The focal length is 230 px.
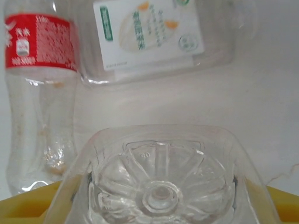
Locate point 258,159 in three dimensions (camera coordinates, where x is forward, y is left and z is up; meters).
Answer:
(0.236, -0.114, -0.049)

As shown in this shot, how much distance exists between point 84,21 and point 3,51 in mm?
122

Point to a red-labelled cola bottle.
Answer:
[39,83]

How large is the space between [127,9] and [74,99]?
0.111m

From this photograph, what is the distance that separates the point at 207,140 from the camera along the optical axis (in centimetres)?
23.5

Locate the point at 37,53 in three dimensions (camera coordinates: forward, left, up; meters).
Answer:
(0.191, 0.093, 0.048)

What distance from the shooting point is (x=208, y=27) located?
0.190 meters

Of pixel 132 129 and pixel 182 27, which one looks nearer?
pixel 182 27

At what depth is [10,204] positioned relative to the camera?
0.070m

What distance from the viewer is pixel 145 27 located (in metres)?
0.195

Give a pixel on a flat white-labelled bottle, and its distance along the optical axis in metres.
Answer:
(147, 24), 0.195 metres

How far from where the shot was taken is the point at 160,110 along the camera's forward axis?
24.4 cm

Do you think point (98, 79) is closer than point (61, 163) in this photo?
Yes

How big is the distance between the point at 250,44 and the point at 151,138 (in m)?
0.144

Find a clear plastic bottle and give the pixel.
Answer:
(161, 191)

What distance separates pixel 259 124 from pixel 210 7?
12.9 cm

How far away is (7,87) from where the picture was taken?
25.6 centimetres

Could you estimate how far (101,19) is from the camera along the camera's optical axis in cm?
19.6

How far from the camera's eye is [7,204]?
0.070 m
